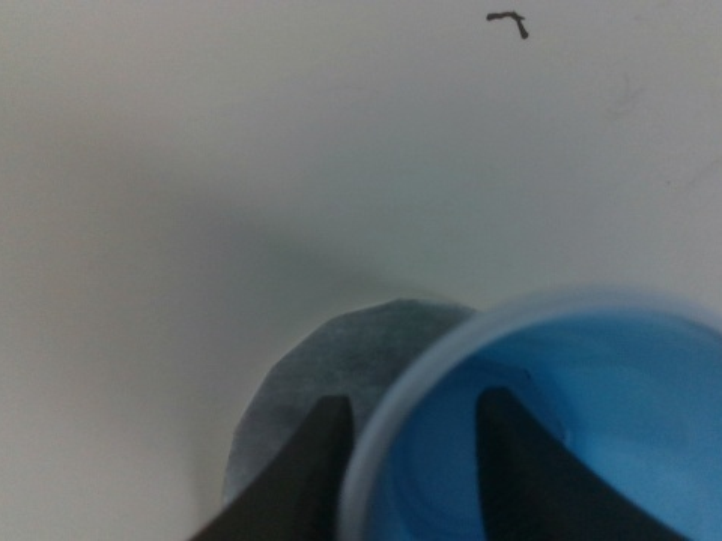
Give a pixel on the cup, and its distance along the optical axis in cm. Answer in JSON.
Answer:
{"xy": [626, 406], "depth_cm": 17.0}

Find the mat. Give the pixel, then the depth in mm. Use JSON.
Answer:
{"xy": [319, 374], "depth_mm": 180}

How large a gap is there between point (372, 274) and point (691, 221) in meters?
0.097

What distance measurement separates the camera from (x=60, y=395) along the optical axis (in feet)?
0.546

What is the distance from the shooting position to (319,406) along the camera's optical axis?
0.369ft

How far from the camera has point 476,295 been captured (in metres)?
0.190

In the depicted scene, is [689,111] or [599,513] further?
[689,111]

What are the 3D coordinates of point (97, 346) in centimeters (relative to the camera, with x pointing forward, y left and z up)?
(17.3, 6.5, -1.9)

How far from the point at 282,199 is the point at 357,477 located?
74 millimetres

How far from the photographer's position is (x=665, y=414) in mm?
165

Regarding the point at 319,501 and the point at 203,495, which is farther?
the point at 203,495

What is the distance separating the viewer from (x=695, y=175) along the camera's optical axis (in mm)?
197

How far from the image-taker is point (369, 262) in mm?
186

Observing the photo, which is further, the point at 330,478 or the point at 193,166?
the point at 193,166

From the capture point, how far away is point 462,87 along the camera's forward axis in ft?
0.625

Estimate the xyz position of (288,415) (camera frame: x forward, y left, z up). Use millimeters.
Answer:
(176, 19, -37)

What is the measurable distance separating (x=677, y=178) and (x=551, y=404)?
78mm

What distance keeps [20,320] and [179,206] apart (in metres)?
0.046

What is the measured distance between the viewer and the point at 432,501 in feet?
0.572
